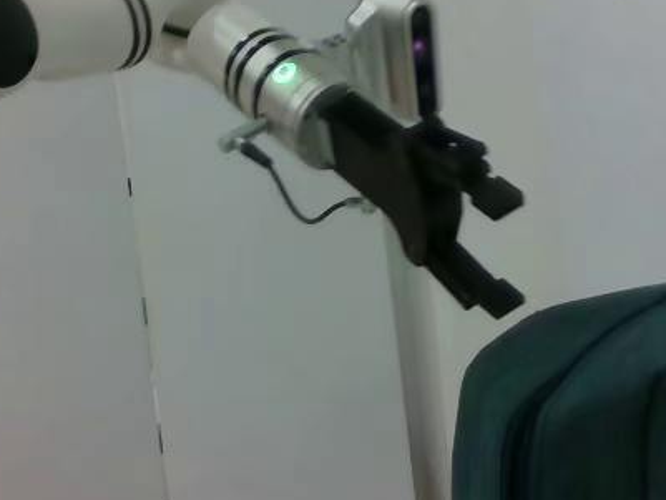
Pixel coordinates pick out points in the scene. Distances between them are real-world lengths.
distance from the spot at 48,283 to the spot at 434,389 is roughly 584 millimetres
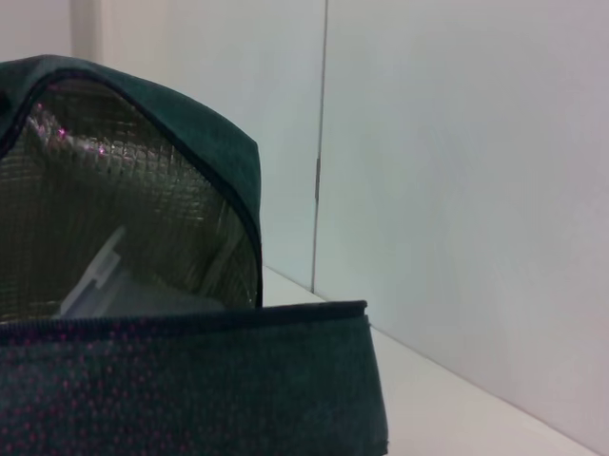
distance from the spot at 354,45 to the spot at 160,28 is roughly 418 millimetres
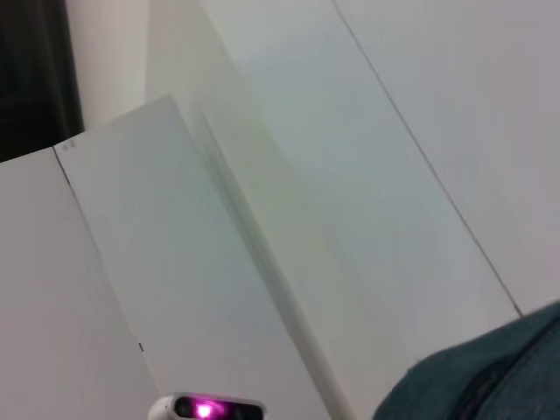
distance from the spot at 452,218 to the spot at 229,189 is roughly 887 millimetres
